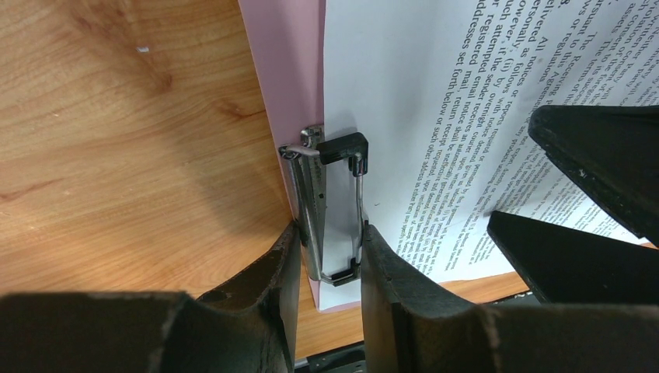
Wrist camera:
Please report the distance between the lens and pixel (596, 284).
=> About 0.147 metres
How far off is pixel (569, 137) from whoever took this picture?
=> About 0.104 metres
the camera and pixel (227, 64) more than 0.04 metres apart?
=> Yes
